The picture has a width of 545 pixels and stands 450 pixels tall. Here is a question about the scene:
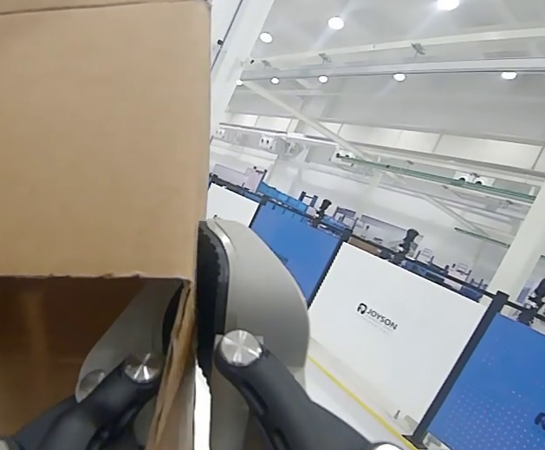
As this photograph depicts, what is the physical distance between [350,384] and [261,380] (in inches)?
156.55

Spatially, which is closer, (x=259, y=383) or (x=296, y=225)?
(x=259, y=383)

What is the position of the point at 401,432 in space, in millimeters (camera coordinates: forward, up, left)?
(3338, -1594, -1017)

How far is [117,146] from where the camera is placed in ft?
0.273

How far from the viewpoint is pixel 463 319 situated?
3264 millimetres

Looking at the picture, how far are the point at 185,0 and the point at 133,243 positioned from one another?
0.078m

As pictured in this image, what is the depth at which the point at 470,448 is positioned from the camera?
294.5cm

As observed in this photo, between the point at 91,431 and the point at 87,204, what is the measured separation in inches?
1.66

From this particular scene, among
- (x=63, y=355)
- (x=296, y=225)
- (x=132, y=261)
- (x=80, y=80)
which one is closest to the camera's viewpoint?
(x=132, y=261)

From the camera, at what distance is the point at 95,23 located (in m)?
0.102

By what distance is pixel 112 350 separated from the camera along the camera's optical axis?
0.273 ft

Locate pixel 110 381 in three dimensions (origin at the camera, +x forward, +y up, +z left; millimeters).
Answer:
(78, -32, 31)

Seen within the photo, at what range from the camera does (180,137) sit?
0.088m

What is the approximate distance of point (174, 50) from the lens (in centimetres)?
10.1

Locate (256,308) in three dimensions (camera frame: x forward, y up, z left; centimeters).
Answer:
(9.1, -1.8, 0.2)

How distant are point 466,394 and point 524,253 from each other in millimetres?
1051

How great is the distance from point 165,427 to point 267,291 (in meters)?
0.037

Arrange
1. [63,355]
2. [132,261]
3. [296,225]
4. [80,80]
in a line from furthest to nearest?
[296,225], [63,355], [80,80], [132,261]

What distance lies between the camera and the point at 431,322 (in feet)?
11.183

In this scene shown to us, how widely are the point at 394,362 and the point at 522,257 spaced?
117.2 cm

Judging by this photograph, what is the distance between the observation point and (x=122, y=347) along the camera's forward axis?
0.084 metres

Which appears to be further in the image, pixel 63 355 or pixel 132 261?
pixel 63 355

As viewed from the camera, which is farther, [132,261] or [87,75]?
[87,75]
